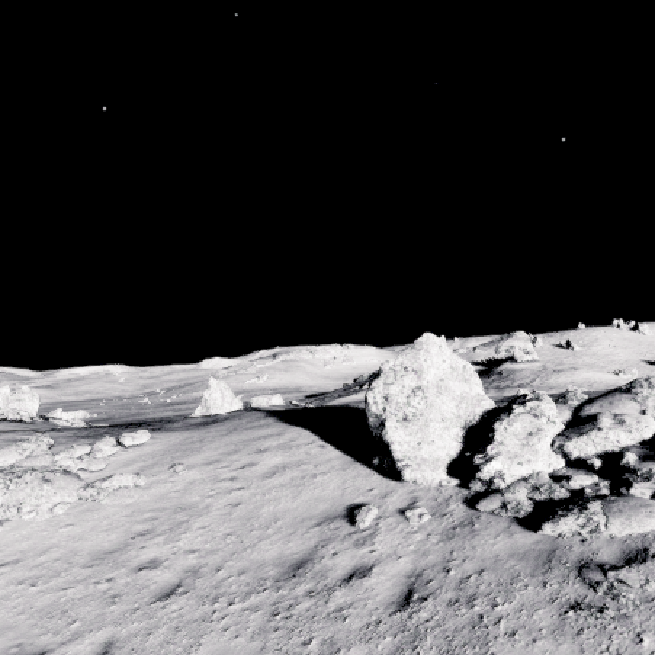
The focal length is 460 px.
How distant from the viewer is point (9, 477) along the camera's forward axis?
1244 cm

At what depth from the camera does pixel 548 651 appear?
4987mm

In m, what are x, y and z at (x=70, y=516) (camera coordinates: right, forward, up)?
(-6.08, 10.99, -4.58)

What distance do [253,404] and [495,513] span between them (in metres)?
30.7

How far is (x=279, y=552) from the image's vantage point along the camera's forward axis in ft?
27.4

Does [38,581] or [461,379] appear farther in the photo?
[461,379]

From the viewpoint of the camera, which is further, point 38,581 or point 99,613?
point 38,581

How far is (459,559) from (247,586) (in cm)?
360

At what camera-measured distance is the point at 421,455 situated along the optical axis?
10.2 metres

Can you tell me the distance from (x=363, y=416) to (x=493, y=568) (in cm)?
925

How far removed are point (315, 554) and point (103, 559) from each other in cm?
434

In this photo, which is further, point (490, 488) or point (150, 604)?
point (490, 488)

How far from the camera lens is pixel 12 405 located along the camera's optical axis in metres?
31.8

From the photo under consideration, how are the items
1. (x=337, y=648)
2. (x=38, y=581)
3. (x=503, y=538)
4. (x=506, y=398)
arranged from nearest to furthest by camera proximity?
(x=337, y=648)
(x=503, y=538)
(x=38, y=581)
(x=506, y=398)

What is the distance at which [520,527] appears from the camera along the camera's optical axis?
7503 millimetres

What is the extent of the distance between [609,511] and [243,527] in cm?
693

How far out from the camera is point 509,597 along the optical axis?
19.7ft

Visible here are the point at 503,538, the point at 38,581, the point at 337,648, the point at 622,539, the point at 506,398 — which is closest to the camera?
the point at 337,648

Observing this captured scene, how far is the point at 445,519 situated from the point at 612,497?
2.91 meters

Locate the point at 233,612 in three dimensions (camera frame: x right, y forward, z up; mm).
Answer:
(-1483, 6990, -4547)

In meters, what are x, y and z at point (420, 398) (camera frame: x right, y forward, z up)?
(2.36, 11.42, -1.87)

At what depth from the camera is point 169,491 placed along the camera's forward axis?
1162 cm

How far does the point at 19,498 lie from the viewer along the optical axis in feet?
37.6
